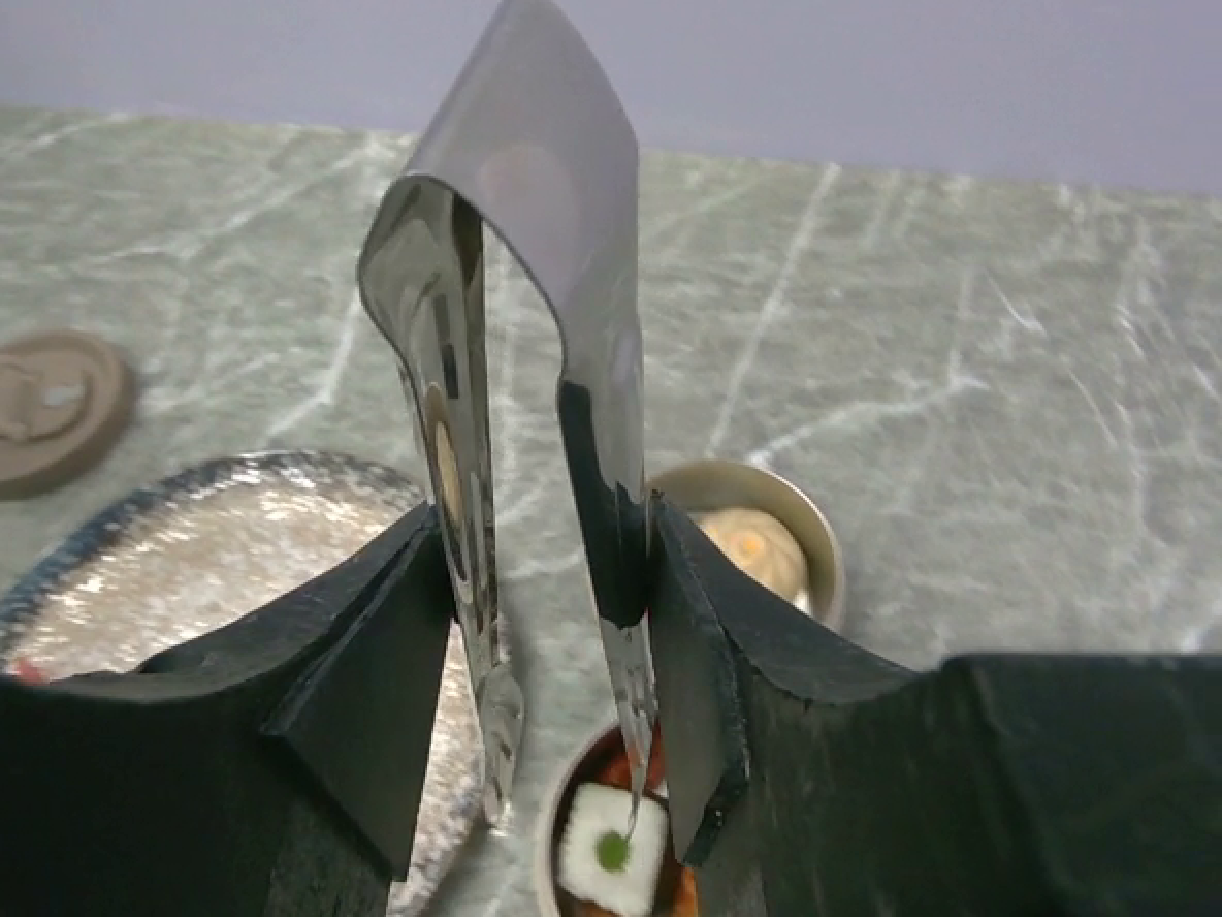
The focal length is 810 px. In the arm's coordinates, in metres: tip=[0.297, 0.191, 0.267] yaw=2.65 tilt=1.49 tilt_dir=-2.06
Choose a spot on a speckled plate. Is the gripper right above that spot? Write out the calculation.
Speckled plate: at (197, 550)
Going straight down, the gripper lands at: (547, 517)
Offset right in the picture ≈ -0.219 m
Offset up in the picture ≈ 0.122 m, ignoring height (the point only appears below the landing spot because of the viewpoint)
Picture right, in the arm's axes = (cos(yaw), sin(yaw)) = (cos(2.65), sin(2.65)) = (-0.882, 0.472)
Picture up, in the arm's axes = (-sin(yaw), cos(yaw)) = (-0.472, -0.882)
Move = offset right × picture right + offset up × picture up = -0.219 × (-0.882, 0.472) + 0.122 × (-0.472, -0.882) = (0.136, -0.211) m
Goal = tip + move = (0.297, 0.191) + (0.136, -0.211) = (0.433, -0.020) m
Length of the move = √(0.136² + (-0.211)²) = 0.251 m
Lined up (within 0.02 m)? 0.251 ≥ 0.02, so no
